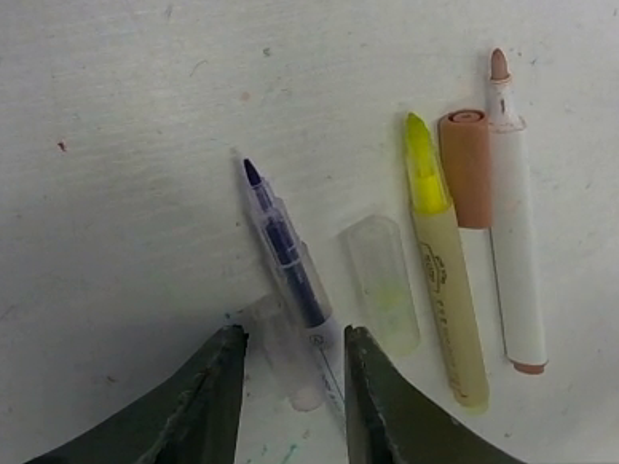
7.2 centimetres forward along the gripper axis — would that still leave it short of the yellow pen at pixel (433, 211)? True or false?
False
How far to the left or right of where the gripper is pointing is the brown cap at pixel (465, 126) in centimetres?
Right by 4.1 centimetres
To get my fingers lined up with the yellow pen, which way and how far do I move sideways in centimetres?
Right by 3.3 centimetres
The brown cap at pixel (465, 126) — depth in centimetres?
Around 15.4 centimetres
